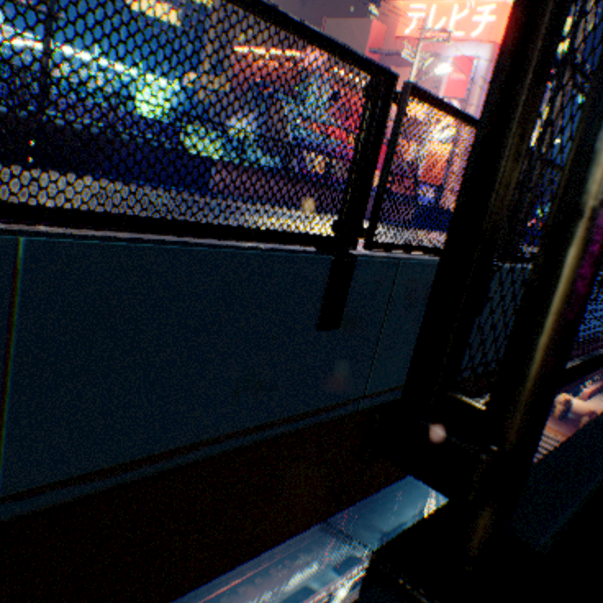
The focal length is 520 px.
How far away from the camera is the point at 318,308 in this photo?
3.78m

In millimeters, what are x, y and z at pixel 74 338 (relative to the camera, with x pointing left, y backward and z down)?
(1046, -2618, 176)

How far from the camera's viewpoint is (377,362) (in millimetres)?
4584

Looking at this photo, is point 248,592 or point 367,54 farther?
point 367,54

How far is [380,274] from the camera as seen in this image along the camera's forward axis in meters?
4.17

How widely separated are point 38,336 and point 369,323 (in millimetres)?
2493

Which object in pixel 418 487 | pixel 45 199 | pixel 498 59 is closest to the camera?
pixel 498 59

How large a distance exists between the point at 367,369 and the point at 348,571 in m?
24.9

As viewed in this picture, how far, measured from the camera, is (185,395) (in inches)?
126

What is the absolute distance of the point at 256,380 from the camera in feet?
11.7

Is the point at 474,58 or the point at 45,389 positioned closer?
the point at 45,389

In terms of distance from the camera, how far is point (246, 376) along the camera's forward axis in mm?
3498

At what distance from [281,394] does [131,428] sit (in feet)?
3.65

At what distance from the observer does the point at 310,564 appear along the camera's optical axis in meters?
27.5

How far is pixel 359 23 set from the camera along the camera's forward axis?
2389 inches

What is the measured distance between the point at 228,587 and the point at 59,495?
25407 mm

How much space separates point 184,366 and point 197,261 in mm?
626

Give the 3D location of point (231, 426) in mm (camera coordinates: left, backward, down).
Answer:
(439, -3561, 836)

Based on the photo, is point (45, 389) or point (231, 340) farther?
point (231, 340)

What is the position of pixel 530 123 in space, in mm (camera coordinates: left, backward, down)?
(-388, -845, -300)

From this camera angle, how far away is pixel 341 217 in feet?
12.3

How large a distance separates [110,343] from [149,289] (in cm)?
33

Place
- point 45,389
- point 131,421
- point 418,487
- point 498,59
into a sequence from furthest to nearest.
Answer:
point 418,487
point 131,421
point 45,389
point 498,59
